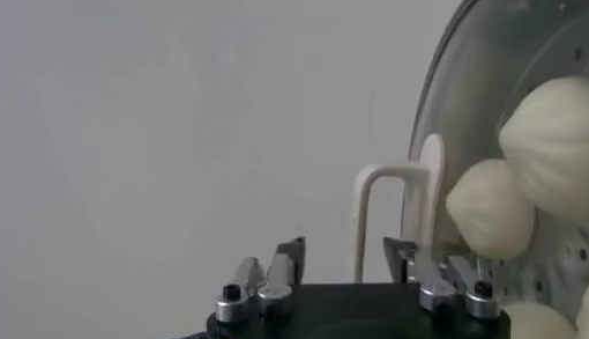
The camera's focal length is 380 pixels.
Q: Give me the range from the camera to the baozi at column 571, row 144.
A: 17.8 centimetres
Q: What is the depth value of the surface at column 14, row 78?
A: 55.8 centimetres
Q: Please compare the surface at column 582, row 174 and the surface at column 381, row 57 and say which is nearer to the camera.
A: The surface at column 582, row 174
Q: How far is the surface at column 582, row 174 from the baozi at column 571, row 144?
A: 1.6 centimetres
